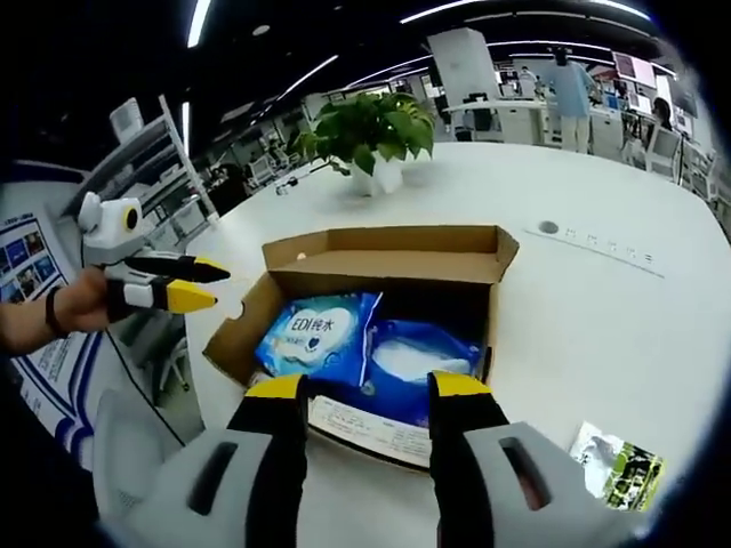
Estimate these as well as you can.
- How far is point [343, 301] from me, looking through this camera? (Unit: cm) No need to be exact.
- approx. 27cm
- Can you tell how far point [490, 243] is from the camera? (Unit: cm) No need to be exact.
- approx. 30cm
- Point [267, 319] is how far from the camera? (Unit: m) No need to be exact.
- approx. 0.32m
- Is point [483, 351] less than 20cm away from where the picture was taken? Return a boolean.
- true
